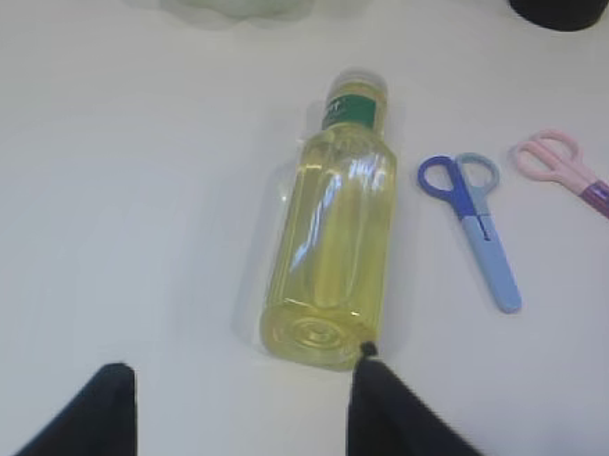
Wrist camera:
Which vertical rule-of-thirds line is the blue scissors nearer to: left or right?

Right

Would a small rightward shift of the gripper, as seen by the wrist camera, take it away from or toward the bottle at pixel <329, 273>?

Toward

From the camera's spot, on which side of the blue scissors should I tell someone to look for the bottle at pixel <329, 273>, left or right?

Left

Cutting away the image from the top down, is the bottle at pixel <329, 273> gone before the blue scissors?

No

